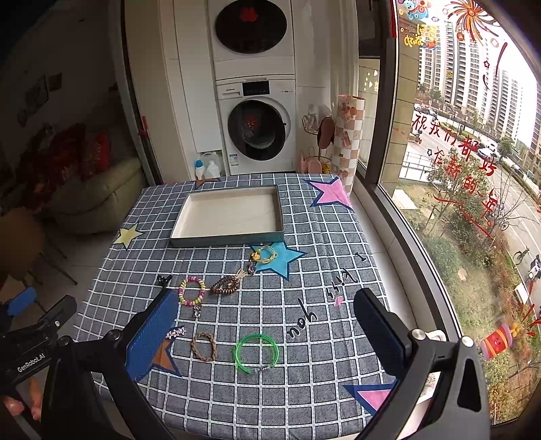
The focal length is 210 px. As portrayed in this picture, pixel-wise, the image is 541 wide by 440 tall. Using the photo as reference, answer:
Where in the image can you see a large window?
(473,169)

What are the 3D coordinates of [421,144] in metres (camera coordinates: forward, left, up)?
(0.809, -0.839, 0.465)

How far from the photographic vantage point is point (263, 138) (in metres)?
1.469

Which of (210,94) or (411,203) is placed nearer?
(411,203)

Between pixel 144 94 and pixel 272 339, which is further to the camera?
pixel 144 94

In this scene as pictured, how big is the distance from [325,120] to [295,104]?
322mm

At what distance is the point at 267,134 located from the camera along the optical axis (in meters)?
1.431

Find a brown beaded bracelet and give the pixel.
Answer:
(225, 285)

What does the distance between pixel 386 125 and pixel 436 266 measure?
0.866m

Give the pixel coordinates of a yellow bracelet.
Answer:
(264, 254)

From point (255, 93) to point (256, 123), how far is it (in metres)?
0.238

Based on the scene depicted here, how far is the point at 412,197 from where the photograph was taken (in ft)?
3.264

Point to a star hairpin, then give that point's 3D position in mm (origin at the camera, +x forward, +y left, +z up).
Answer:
(176, 332), at (339, 168, -194)

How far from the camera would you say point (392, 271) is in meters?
1.046

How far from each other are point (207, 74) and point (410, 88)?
53.74 inches

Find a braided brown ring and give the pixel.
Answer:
[204,346]

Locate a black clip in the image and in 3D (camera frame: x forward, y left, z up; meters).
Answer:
(163, 279), at (0.430, 0.231, -0.111)

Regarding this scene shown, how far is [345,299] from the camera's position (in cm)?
37.3

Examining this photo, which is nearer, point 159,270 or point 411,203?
point 159,270

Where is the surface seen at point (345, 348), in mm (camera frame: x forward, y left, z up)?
(302, -141, -204)

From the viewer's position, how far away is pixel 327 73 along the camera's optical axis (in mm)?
1205

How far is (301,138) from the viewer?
154.8cm

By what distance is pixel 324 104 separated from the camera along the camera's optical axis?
4.162 feet
